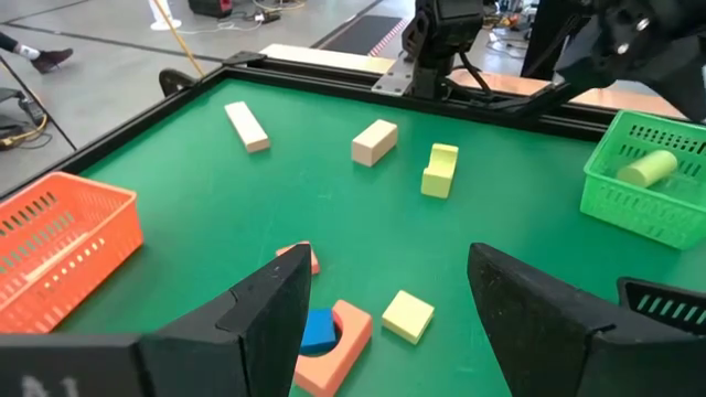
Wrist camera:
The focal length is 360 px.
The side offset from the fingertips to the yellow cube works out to 3 cm right.
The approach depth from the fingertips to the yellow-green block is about 28 cm.
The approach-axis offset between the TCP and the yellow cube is 13 cm.
